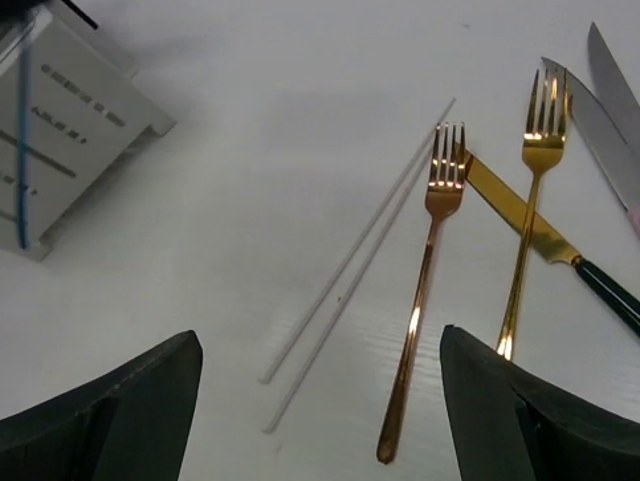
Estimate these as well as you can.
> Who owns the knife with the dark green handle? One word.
Unknown
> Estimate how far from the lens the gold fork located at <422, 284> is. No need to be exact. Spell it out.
Thirty-two centimetres
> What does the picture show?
Forks, knives and two thin sticks lie on a white surface in front of a gripper, with a pale slotted object at the upper left.
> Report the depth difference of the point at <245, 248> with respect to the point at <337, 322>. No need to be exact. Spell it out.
Six centimetres
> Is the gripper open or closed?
The gripper is open.
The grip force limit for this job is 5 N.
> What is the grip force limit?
5 N
